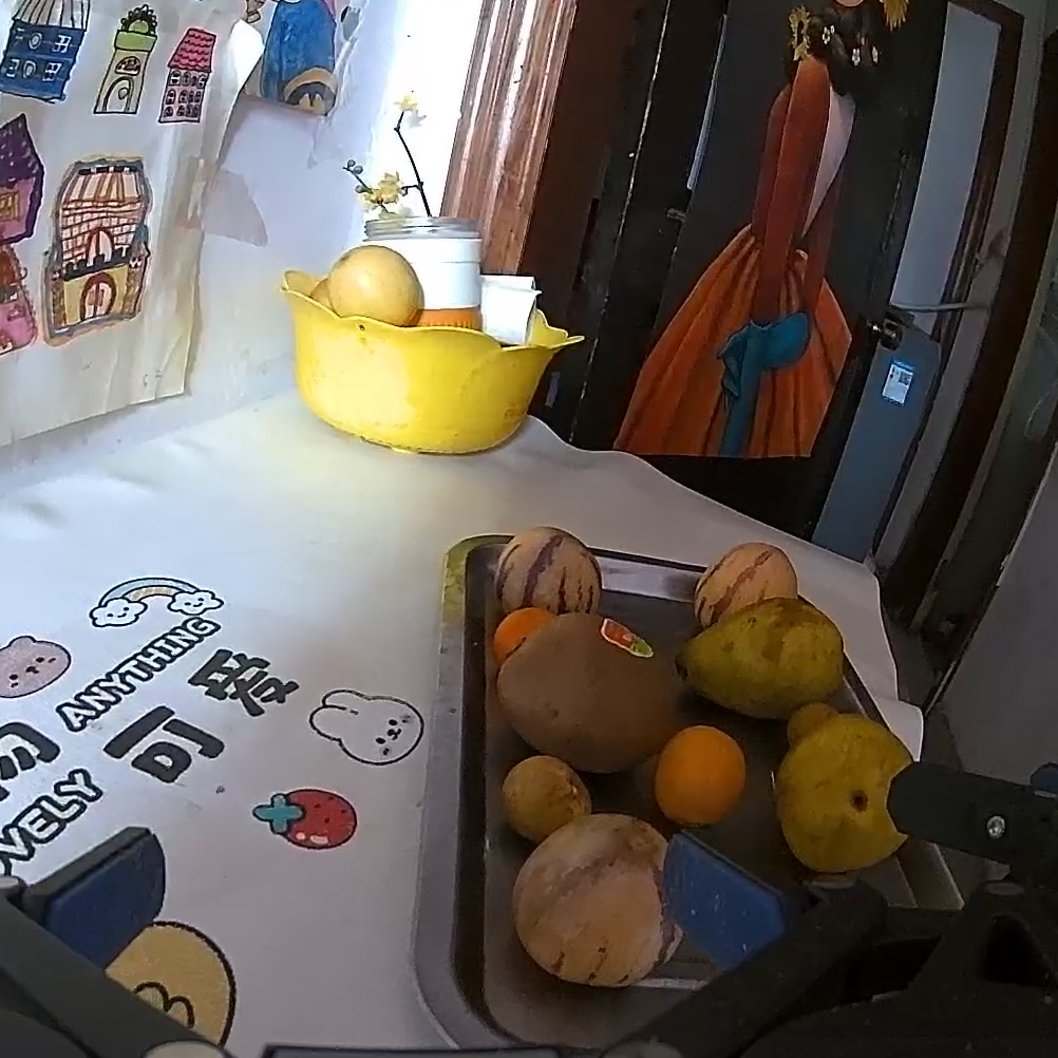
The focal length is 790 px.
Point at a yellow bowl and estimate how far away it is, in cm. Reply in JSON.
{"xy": [397, 388], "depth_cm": 47.3}
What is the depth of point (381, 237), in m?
0.460
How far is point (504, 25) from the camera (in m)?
0.479
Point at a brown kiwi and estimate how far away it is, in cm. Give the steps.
Pixel: (579, 697)
Opposite edges: (519, 648), (662, 744)
Span in pixels = sqrt((662 - 519)^2 + (744 - 648)^2) = 172 px
Actual span ≈ 6.0 cm
Distance = focal length * actual span / span in pixels = 790 * 6.0 / 172 = 27.6 cm
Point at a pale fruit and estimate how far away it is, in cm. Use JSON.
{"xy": [374, 282], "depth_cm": 42.6}
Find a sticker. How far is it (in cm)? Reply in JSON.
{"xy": [615, 630], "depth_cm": 27.0}
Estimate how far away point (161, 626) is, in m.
0.308
